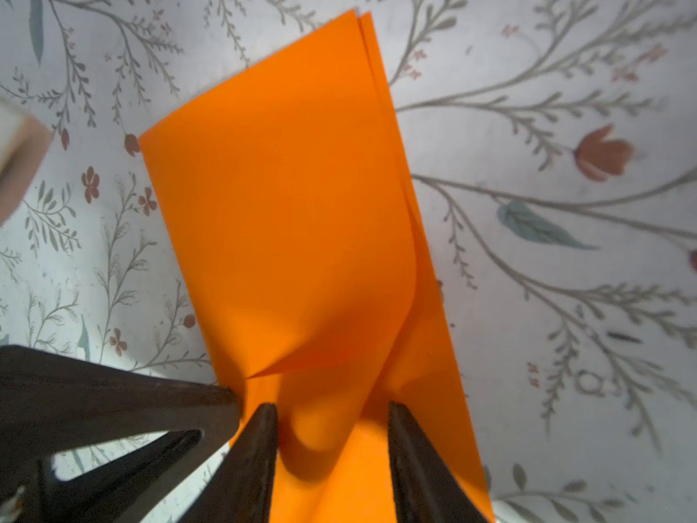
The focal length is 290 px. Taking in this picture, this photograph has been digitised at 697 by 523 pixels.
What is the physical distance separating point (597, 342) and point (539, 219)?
32 millimetres

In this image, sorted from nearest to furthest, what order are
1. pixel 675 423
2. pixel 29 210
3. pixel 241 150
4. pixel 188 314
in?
pixel 675 423
pixel 241 150
pixel 188 314
pixel 29 210

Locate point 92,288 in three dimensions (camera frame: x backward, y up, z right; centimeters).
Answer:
(-15.5, -1.4, -14.2)

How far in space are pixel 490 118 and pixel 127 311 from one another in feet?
0.58

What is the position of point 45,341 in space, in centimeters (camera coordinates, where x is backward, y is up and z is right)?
(-17.9, -4.8, -19.7)

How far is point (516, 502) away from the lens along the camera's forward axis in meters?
0.09

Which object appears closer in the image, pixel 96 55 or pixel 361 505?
pixel 361 505

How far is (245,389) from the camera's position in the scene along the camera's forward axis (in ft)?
0.40

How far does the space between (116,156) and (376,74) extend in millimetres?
131

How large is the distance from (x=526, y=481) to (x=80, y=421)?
125 mm

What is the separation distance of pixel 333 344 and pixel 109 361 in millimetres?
140

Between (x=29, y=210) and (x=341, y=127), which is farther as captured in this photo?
(x=29, y=210)

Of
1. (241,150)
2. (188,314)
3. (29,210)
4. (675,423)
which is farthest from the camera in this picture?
(29,210)

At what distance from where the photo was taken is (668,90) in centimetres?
6.8

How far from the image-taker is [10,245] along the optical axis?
184 mm

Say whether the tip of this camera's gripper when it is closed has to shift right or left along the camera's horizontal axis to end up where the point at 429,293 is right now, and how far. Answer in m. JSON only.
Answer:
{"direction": "right", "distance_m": 0.031}

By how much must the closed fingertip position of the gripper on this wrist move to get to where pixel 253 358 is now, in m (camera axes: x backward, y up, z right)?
(-0.023, 0.011, -0.033)

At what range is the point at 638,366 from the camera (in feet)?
0.25

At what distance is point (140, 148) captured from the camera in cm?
12.9

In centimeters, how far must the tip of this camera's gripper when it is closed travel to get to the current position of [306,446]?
2.7

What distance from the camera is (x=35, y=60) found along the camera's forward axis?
0.15m

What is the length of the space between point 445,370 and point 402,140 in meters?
0.07

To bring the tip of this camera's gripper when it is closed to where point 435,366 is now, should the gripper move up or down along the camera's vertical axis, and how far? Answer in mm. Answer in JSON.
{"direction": "up", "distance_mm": 18}

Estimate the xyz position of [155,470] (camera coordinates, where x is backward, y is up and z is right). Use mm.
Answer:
(-100, -68, -67)

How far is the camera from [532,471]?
87 mm

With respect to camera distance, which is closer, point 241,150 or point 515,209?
point 515,209

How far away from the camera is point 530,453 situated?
87 mm
